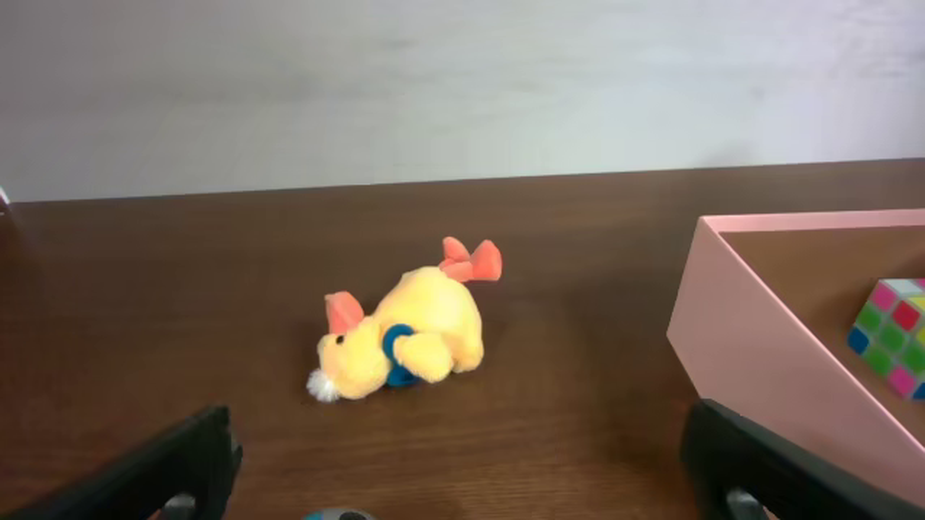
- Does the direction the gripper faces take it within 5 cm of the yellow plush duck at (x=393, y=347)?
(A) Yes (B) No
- B
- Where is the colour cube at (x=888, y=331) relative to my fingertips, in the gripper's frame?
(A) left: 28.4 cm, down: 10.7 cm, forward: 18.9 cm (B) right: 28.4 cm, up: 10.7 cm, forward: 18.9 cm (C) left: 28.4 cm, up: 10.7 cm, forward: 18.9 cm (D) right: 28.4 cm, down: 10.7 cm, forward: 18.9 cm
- D
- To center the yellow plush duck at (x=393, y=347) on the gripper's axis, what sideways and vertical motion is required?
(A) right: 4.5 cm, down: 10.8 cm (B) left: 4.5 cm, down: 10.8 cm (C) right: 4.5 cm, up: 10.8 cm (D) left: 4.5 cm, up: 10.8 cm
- B
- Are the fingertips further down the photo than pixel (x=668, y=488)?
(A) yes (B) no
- B
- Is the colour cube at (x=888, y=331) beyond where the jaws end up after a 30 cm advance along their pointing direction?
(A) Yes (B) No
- B
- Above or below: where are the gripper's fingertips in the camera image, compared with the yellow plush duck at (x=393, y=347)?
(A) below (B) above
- A
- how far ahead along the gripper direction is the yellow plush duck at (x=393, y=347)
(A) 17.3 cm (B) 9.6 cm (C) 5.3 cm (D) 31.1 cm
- A
